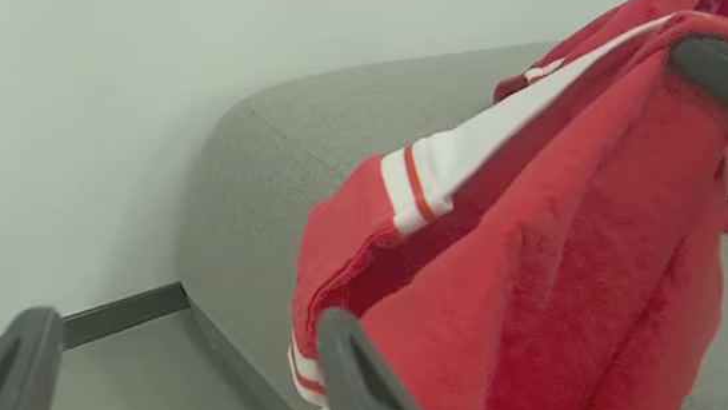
Prompt: For this image, is point (223,192) less than 120 cm away from the camera?
Response: Yes

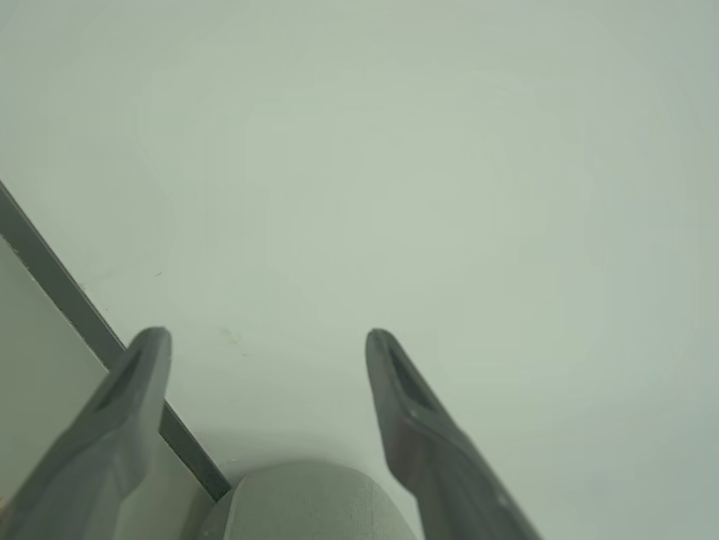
Prompt: For this image, is point (712,82) less than 38 cm away from the camera?
Response: No

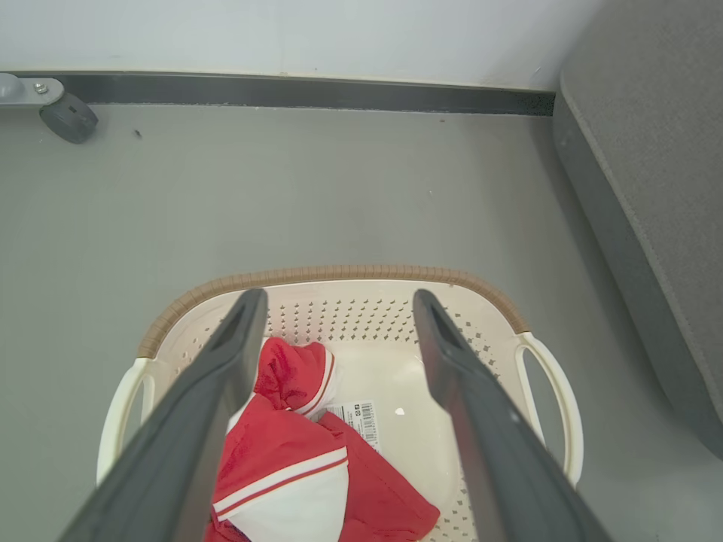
Prompt: For this image, is point (611,196) less than 100 cm away from the camera?
Response: Yes

